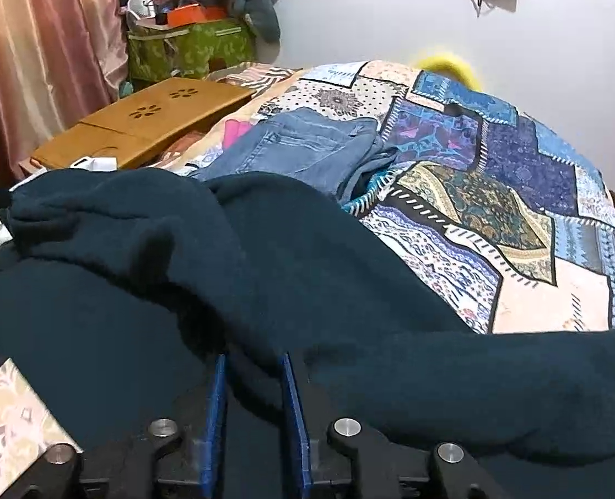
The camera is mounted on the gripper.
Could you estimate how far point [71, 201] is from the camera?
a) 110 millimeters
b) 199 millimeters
b
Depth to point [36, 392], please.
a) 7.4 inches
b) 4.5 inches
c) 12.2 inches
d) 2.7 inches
b
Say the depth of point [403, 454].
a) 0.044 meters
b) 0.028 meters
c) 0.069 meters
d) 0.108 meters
c
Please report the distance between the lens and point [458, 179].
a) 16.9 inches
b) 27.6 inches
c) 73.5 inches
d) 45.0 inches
a
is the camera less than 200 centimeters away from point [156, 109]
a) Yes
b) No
a
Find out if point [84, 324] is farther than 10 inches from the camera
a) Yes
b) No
b
